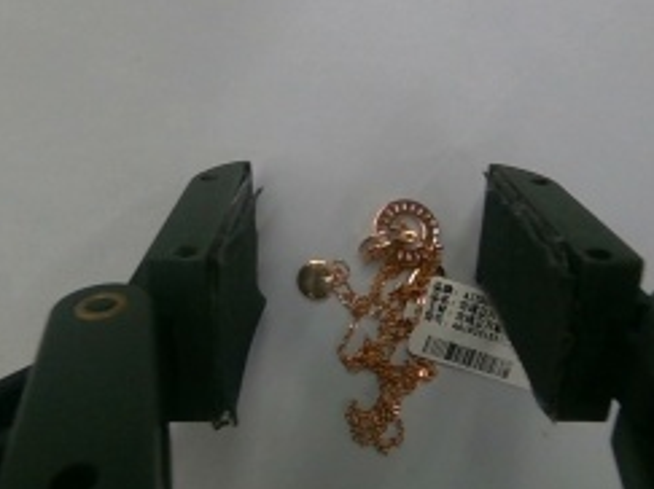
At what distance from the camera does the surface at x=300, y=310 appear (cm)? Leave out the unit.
11.1
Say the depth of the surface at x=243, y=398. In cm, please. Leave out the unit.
11.0
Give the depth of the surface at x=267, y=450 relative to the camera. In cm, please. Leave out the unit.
10.9
